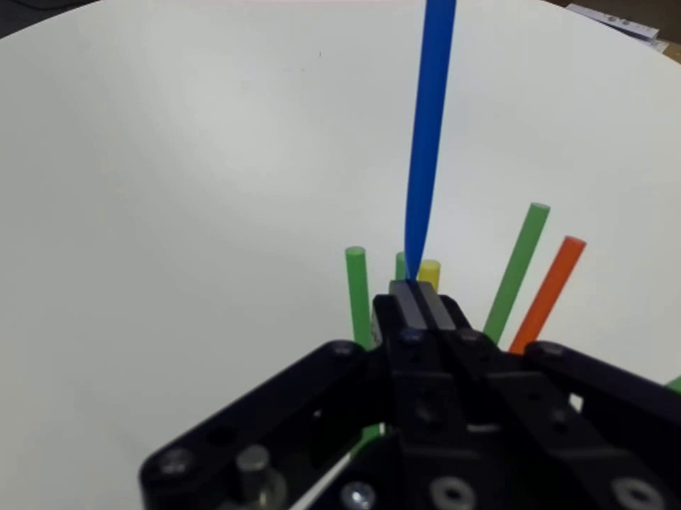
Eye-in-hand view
Would the surface at [216, 297] be more than 71 cm from the camera in this shot?
A. No
B. Yes

A.

the surface at [212, 32] or the surface at [316, 189] nearer to camera
A. the surface at [212, 32]
B. the surface at [316, 189]

B.

What's the spatial distance between the surface at [263, 157] and the surface at [18, 478]?
A. 37.3 cm
B. 77.6 cm

A.

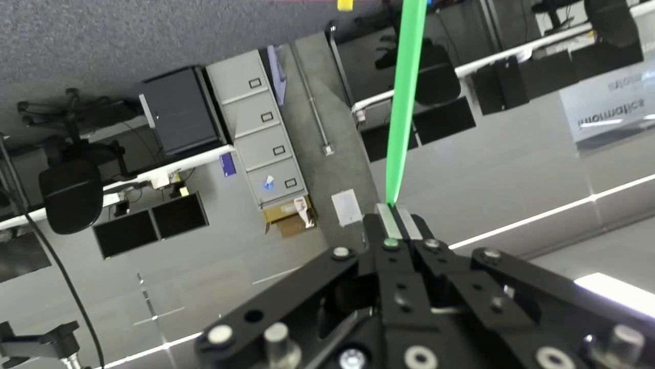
Would the surface at [476, 79] be more than 700 cm from the camera in this shot?
A. Yes
B. No

B.

the surface at [601, 30] or the surface at [38, 132] nearer to camera
A. the surface at [601, 30]
B. the surface at [38, 132]

A.

What's the spatial distance between the surface at [302, 163] and the surface at [601, 30]?
A. 256.5 cm
B. 145.2 cm

A.

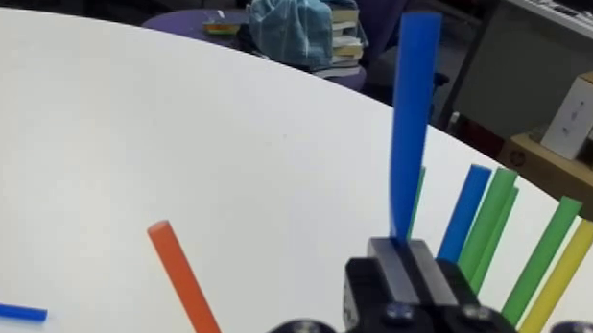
Would the surface at [272, 172] be more than 140 cm from the camera in this shot?
A. Yes
B. No

B.

the surface at [280, 37] or the surface at [224, 100] nearer to camera
A. the surface at [280, 37]
B. the surface at [224, 100]

B.

What's the spatial distance between the surface at [257, 203] and the surface at [272, 172]?
A. 7.0 cm
B. 3.6 cm

A.

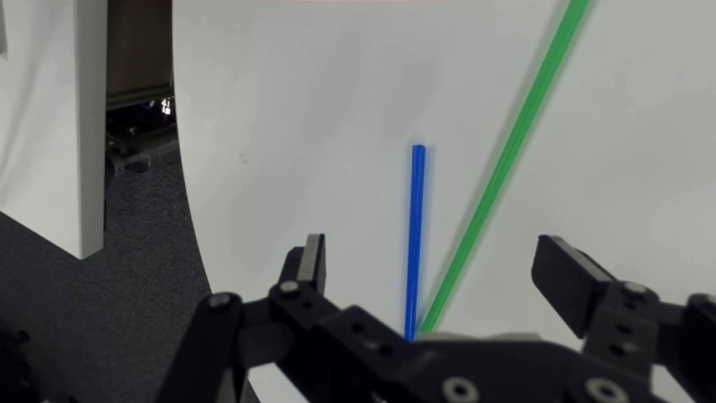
Would the surface at [224, 17] be more than 57 cm from the camera in this shot?
A. No
B. Yes

A.

the surface at [112, 237] or the surface at [88, 138] nearer to camera
A. the surface at [88, 138]
B. the surface at [112, 237]

A.

What's the spatial distance between the surface at [112, 237] and the surface at [378, 65]?
A. 177.7 cm
B. 108.9 cm

A.

